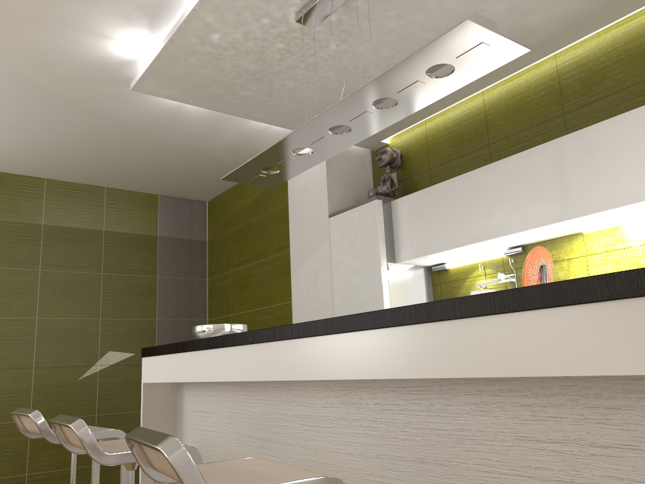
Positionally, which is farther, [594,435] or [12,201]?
[12,201]

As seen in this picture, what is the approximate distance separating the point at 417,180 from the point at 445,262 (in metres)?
0.69

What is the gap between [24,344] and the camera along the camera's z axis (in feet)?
15.3

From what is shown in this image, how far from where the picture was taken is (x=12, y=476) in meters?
4.43

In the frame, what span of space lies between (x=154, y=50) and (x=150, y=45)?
5 cm

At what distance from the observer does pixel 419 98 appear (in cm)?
218

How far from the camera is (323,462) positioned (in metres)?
2.10

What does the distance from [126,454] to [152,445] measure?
768 mm

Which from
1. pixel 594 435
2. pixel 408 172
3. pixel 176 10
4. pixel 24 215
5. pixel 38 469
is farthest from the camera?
pixel 24 215

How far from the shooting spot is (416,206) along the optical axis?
3.62 meters

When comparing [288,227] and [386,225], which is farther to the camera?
[288,227]

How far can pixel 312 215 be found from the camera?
4338mm

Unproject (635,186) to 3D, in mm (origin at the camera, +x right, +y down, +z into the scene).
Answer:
(1409, -251, 2517)

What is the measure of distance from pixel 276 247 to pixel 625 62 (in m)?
2.84

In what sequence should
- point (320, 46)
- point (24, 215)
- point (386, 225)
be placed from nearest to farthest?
point (320, 46)
point (386, 225)
point (24, 215)

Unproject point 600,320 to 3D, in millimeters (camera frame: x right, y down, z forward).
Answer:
(549, 155, 1103)

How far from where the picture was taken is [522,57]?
3.22 meters

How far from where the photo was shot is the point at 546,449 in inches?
54.7

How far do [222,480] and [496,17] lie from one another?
2551mm

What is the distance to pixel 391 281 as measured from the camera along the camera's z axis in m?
3.67

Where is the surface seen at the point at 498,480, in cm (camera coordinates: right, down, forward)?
(47, 64, 149)

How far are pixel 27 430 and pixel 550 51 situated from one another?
342 cm

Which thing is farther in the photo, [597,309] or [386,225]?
[386,225]
